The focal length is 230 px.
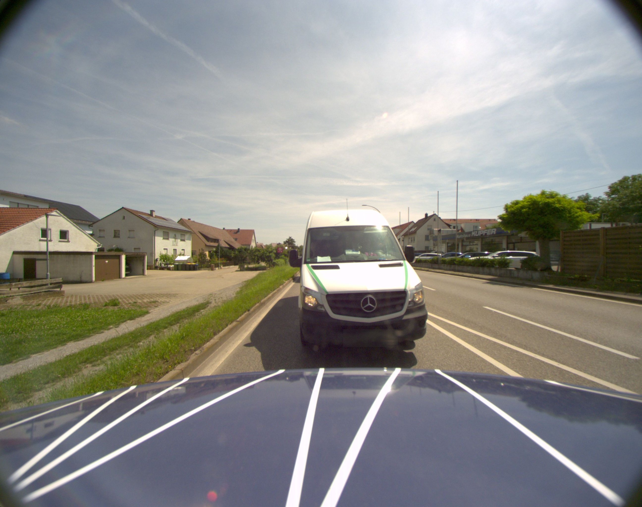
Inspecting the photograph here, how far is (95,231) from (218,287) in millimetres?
32858

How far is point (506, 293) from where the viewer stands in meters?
8.74

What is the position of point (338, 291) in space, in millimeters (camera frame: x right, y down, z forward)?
(229, 496, 3143)

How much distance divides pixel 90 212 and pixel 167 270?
20457 millimetres

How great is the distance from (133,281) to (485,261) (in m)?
27.2

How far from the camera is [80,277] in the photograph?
60.3 ft

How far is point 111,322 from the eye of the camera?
6975 mm

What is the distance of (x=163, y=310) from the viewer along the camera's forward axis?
878 centimetres

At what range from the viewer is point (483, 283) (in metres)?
11.6

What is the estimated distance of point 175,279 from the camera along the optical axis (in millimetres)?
21391

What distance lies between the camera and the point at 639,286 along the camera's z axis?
6.98m

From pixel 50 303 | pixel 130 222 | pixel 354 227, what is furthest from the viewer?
pixel 130 222

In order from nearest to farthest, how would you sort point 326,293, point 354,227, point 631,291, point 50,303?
1. point 326,293
2. point 354,227
3. point 631,291
4. point 50,303

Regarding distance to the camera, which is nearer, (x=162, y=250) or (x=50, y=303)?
(x=50, y=303)

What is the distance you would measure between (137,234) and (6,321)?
1295 inches

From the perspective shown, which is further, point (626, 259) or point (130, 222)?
point (130, 222)

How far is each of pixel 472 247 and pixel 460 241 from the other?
6263 millimetres

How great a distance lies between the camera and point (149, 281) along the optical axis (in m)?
19.7

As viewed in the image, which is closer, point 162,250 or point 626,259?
point 626,259

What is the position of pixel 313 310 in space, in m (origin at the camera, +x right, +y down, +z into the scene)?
(-0.12, 0.74, 3.08)

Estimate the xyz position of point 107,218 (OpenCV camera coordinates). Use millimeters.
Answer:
(-31897, -5521, 33526)

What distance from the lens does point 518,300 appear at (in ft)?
24.0

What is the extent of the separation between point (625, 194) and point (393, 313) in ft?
180
